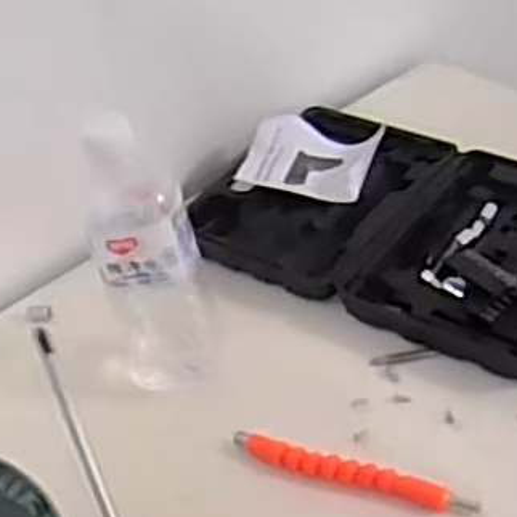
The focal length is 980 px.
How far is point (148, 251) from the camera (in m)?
0.632
